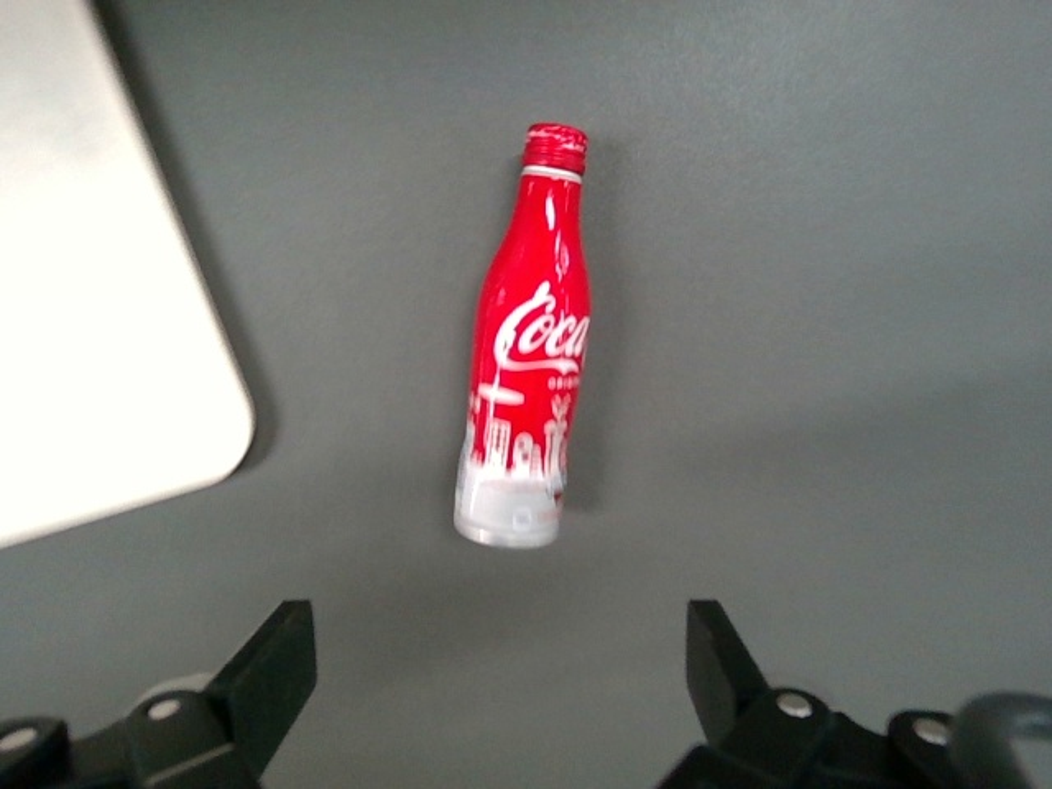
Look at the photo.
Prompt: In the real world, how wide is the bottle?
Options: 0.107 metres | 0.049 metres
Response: 0.049 metres

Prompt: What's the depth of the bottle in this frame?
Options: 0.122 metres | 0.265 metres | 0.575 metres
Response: 0.265 metres

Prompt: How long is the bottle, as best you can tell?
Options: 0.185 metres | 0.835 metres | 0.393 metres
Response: 0.185 metres

